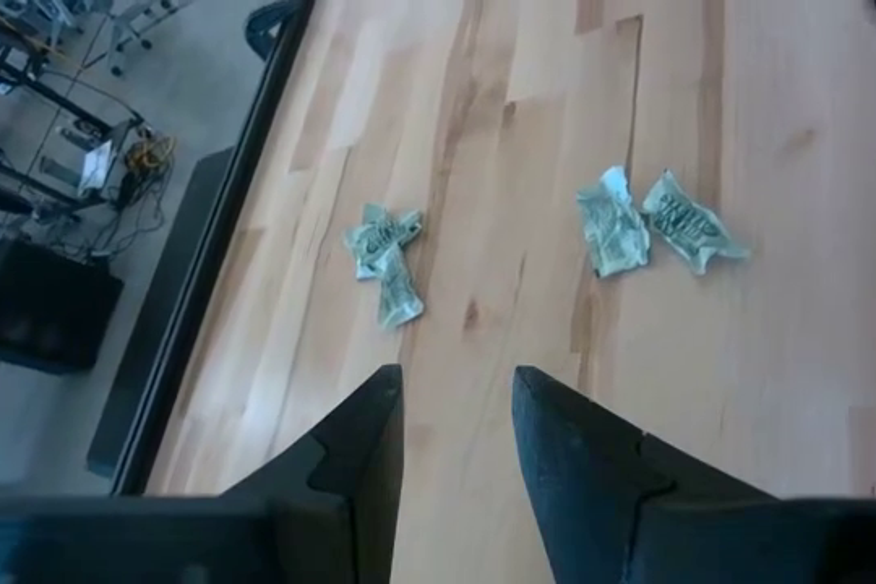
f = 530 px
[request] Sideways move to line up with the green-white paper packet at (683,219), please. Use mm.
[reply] 120 right
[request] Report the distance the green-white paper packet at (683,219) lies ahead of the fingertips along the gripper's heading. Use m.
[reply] 0.15
